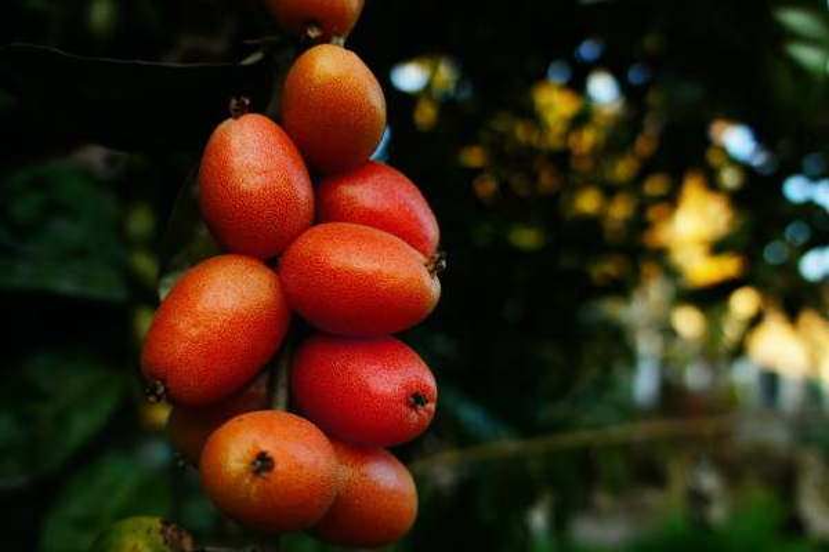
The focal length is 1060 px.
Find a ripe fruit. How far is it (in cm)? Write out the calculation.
Location: (357, 280)
Edges: (279, 265), (440, 296)
Apparent size = sqrt((440 - 279)^2 + (296 - 265)^2) = 164 px
True size ≈ 2.2 cm
Depth = focal length * true size / apparent size = 1060 * 2.2 / 164 = 14.2 cm
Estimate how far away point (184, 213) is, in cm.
15.7
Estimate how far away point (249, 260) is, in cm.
14.5
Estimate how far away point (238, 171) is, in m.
0.141
